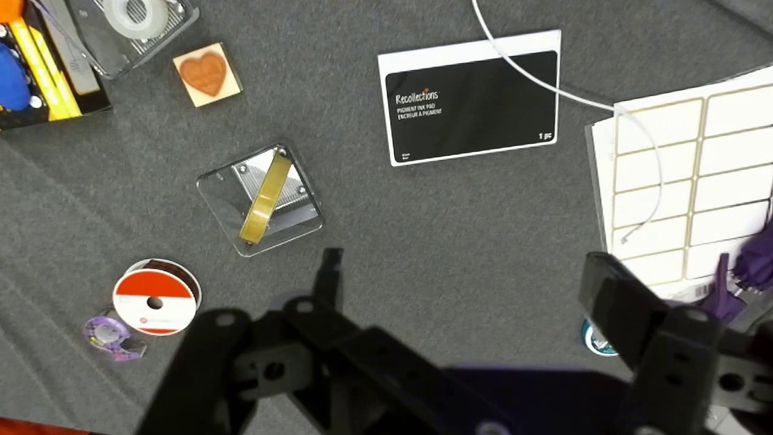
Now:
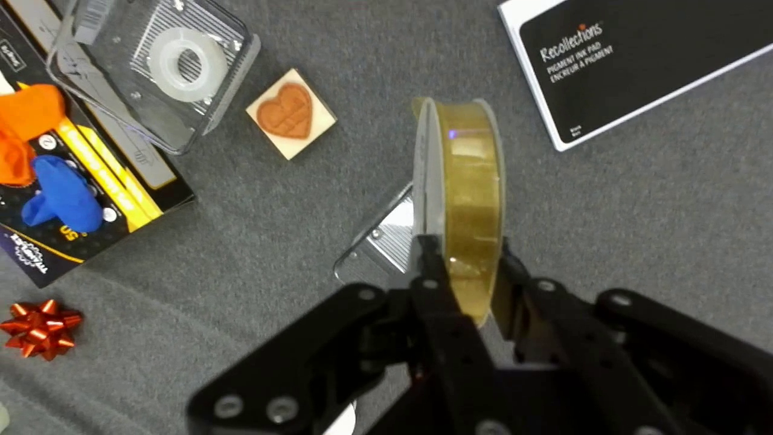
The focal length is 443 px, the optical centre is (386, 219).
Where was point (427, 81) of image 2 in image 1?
[317, 86]
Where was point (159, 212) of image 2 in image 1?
[79, 113]
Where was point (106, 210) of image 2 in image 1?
[34, 98]
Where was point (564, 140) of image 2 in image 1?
[396, 160]
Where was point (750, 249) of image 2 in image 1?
[498, 268]
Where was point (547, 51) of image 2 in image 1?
[400, 97]
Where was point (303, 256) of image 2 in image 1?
[188, 181]
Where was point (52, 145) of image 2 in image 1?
[2, 34]
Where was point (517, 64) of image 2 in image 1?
[381, 98]
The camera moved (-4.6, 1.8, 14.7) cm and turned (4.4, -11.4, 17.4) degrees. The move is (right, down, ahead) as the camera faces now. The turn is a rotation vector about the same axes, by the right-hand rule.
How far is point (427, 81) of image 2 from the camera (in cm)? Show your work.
Match in image 1: (317, 86)
Lens distortion: small
With the camera's turn undone = (317, 86) rotated by (-4.4, 11.4, -17.4) degrees = (375, 137)
Parallax in y = 137 − 81 = 56 px
Pixels from centre = 137 − 219 = -82 px
Depth = (focal length × move down − pixels from centre × move ahead) ÷ parallax = (443 × 1.8 − (-82) × 14.7) ÷ 56 = (797.4 − (-1205.4)) ÷ 56 = 2002.8 ÷ 56 = 35.8 cm
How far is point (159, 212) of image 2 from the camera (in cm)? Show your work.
Match in image 1: (79, 113)
Lens distortion: small
With the camera's turn undone = (79, 113) rotated by (-4.4, 11.4, -17.4) degrees = (186, 230)
Parallax in x = 186 − 159 = 27 px
Pixels from centre = 186 − 386 = -200 px
Depth = (focal length × move right − pixels from centre × move ahead) ÷ parallax = (443 × (-4.6) − (-200) × 14.7) ÷ 27 = (-2037.8 − (-2940)) ÷ 27 = 902.2 ÷ 27 = 33.4 cm
